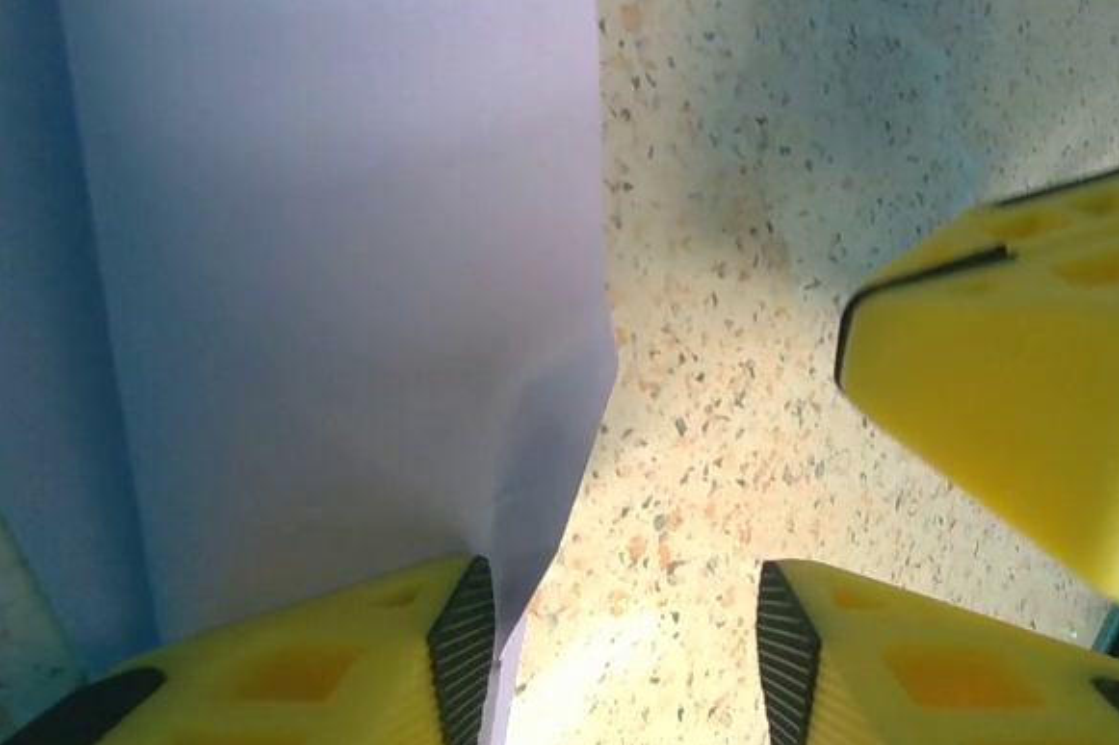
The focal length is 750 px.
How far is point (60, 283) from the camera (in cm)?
6.7
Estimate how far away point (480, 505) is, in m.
0.10
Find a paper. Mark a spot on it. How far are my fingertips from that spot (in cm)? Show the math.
Where the fingertips would meet: pixel (624, 595), depth ≈ 9.3 cm
Paper: pixel (334, 56), depth ≈ 8.1 cm
Forward = object depth - fingertip depth = 8.1 - 9.3 = -1.2 cm
Right of the fingertips ≈ -3.2 cm
Down from the fingertips ≈ -6.3 cm
Distance = √(forward² + right² + down²) = √((-1.2)² + (-3.2)² + (-6.3)²) = 7.2 cm
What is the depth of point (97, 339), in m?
0.07
